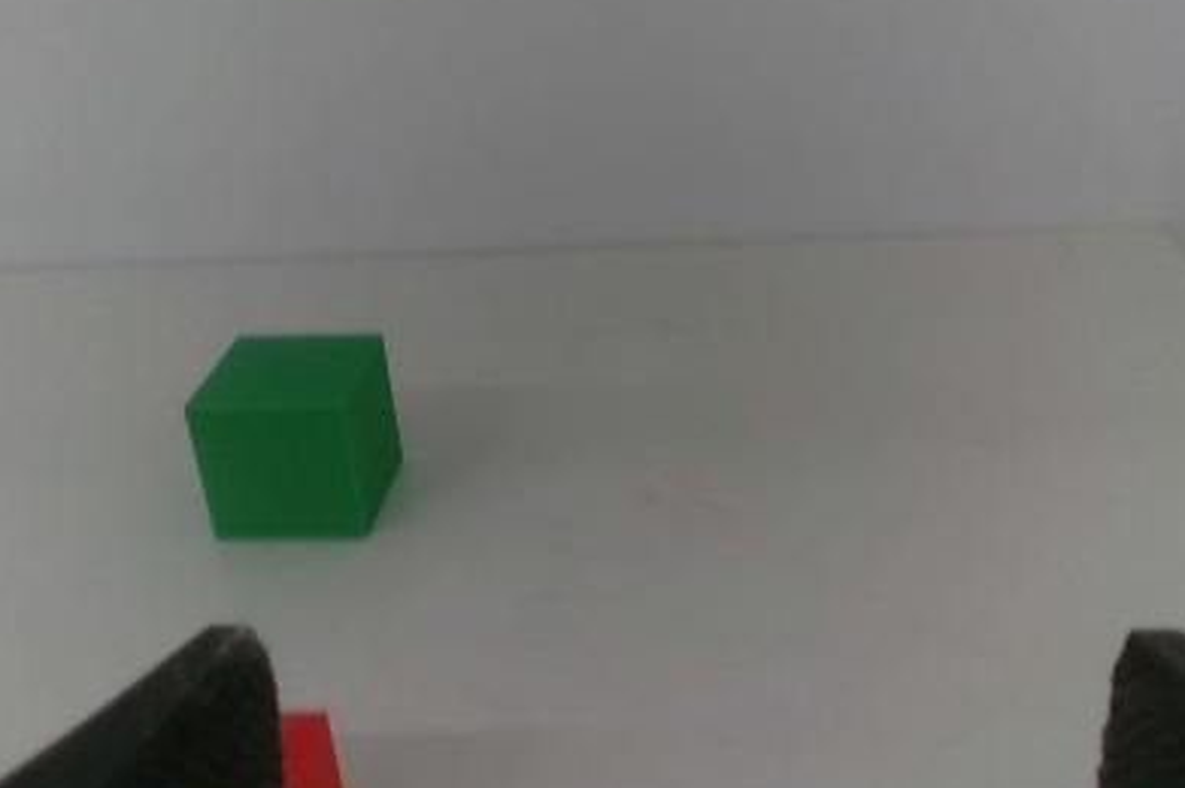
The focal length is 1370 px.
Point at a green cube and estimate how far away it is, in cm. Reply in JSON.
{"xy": [295, 425], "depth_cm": 42.6}
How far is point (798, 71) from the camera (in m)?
0.62
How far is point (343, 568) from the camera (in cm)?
42.8
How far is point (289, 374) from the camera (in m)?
0.45
